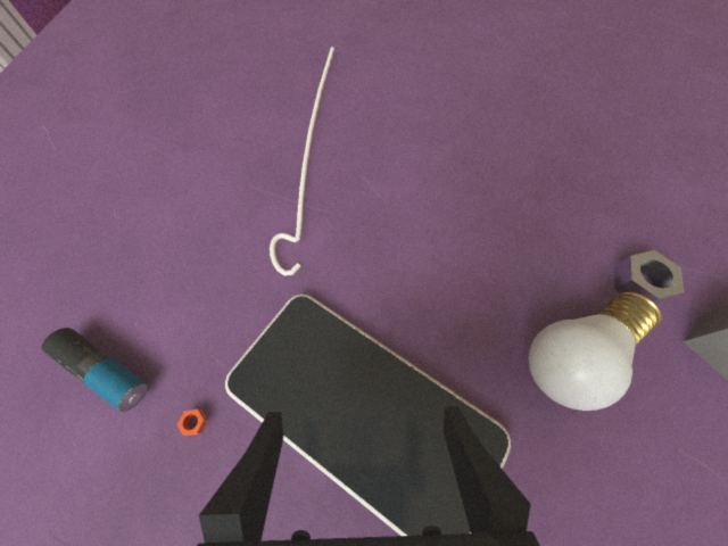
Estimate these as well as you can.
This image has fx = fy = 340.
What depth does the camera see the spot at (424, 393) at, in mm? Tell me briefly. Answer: The spot at (424, 393) lies at roughly 202 mm from the camera.
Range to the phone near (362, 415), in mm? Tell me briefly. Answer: In camera coordinates, the phone near (362, 415) has a depth of 196 mm.
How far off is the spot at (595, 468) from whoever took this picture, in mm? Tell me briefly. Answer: From the viewpoint of this photo, the spot at (595, 468) is 193 mm away.
